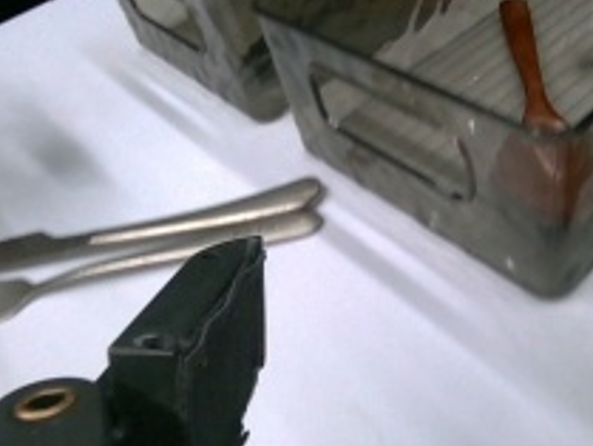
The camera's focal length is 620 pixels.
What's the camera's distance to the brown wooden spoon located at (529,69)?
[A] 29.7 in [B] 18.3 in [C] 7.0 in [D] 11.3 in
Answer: [D]
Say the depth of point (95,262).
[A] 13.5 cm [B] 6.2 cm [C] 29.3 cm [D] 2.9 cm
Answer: [C]
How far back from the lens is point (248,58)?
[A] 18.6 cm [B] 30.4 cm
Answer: [B]
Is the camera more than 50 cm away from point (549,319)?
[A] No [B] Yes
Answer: [A]
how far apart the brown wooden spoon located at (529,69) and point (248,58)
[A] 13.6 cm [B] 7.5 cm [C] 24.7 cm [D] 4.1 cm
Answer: [A]
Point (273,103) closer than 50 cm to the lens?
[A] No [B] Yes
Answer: [B]
